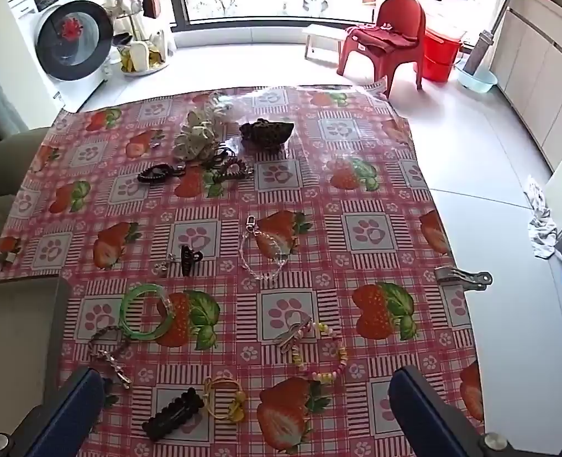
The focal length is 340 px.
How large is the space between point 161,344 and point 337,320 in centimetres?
22.4

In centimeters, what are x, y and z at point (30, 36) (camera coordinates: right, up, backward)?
(-123.9, 107.3, -119.8)

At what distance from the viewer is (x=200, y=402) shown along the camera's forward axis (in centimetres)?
33.8

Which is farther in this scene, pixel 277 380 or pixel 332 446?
pixel 277 380

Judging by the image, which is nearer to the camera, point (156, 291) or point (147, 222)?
point (156, 291)

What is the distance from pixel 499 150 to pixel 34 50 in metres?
2.497

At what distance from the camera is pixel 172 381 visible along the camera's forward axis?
36.0cm

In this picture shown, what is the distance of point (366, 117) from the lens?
2.183ft

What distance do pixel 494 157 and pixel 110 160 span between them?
5.560 feet

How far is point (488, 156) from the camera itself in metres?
1.483

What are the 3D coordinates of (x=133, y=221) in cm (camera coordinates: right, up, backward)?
(-23.4, 1.6, -50.6)

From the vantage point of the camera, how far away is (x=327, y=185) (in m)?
0.546

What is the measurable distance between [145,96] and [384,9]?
1.510m

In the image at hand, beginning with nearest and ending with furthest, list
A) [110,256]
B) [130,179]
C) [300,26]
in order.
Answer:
[110,256] → [130,179] → [300,26]

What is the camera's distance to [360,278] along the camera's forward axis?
445mm

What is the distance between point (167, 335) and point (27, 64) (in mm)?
1330

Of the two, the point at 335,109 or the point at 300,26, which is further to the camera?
the point at 300,26

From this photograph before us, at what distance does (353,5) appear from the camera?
2.049 metres

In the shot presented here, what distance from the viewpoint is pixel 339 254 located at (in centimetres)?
46.7

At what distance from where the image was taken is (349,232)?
0.490 metres

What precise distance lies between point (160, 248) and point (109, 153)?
0.291 meters

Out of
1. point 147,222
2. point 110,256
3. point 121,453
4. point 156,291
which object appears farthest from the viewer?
point 147,222

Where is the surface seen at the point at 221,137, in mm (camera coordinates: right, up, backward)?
(-109, 176, -627)
